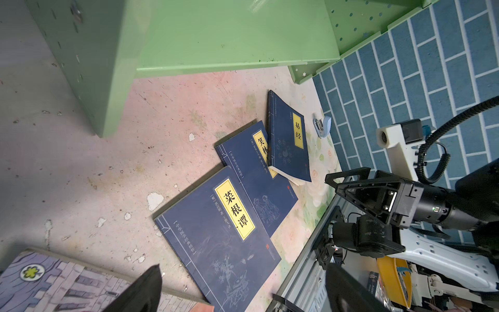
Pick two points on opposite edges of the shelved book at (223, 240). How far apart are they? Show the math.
True size ~ 18.4 cm
Edges: (191, 191), (257, 291)
Apparent size = sqrt((257 - 191)**2 + (291 - 191)**2) = 120 px
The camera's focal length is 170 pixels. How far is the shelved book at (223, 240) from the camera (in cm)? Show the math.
Distance from the camera = focal length * true size / apparent size = 170 * 18.4 / 120 = 26.1 cm
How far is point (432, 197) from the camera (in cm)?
25.0
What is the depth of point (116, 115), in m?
0.149
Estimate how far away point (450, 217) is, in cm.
24.3
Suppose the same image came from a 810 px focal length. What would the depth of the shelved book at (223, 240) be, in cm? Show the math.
Distance from the camera = focal length * true size / apparent size = 810 * 18.4 / 120 = 124.2 cm
